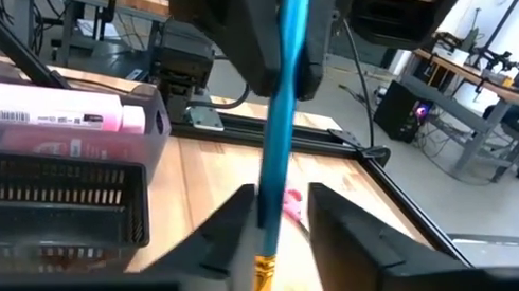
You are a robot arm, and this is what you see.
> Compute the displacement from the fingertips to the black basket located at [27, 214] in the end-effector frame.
left by 228 mm; down by 121 mm; forward by 183 mm
